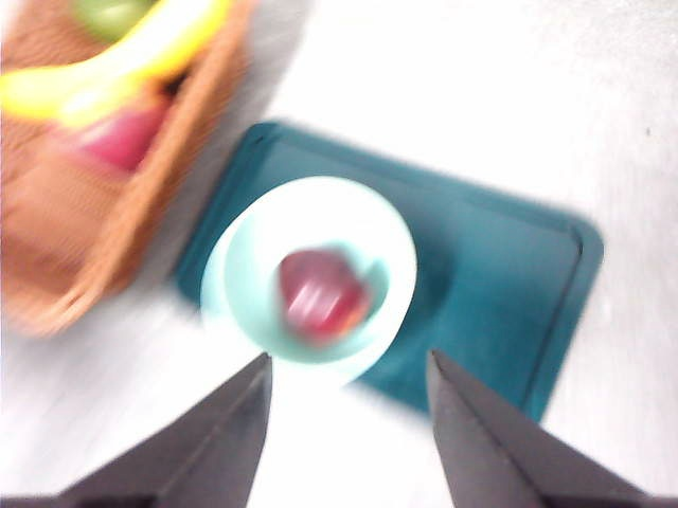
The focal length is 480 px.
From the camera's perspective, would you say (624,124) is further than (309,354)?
Yes

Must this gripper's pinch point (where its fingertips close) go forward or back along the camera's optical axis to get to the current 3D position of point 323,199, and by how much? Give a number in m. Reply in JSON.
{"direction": "forward", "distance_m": 0.178}

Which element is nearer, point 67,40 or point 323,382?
point 323,382

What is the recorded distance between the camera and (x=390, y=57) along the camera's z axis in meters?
0.370

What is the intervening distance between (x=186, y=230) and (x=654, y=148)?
0.332 meters

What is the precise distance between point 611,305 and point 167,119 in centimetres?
32.2

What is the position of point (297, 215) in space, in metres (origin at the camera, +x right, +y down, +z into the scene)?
(-0.033, -0.024, 0.311)

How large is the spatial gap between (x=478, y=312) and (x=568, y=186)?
4.10 inches

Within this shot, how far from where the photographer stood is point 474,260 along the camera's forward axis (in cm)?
31.4

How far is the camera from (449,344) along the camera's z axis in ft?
0.995

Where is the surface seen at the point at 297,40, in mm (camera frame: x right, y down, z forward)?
(-41, -173, 391)

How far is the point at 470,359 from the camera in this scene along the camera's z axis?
0.979 ft

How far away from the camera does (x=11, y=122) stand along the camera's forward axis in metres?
0.377

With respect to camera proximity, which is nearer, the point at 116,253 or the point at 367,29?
the point at 116,253

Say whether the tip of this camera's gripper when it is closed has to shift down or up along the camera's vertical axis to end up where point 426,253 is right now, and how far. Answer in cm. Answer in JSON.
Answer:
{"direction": "up", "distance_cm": 2.9}

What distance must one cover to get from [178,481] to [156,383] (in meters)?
0.296

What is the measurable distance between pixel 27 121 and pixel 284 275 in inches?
10.38

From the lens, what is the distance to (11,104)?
339 mm

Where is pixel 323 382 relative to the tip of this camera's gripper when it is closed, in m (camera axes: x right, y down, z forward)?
(-0.017, 0.057, 0.193)

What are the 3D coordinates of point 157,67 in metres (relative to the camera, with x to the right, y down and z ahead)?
(-0.136, -0.133, 0.343)

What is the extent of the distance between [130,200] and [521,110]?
0.272m

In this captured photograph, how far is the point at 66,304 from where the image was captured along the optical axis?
0.298m

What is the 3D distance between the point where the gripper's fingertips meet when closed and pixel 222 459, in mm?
44

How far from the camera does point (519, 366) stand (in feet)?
0.956

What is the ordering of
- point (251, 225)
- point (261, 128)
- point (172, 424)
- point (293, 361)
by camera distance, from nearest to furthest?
point (172, 424) → point (293, 361) → point (251, 225) → point (261, 128)

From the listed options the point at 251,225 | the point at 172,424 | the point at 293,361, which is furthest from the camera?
the point at 251,225

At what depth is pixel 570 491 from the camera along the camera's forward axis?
0.066m
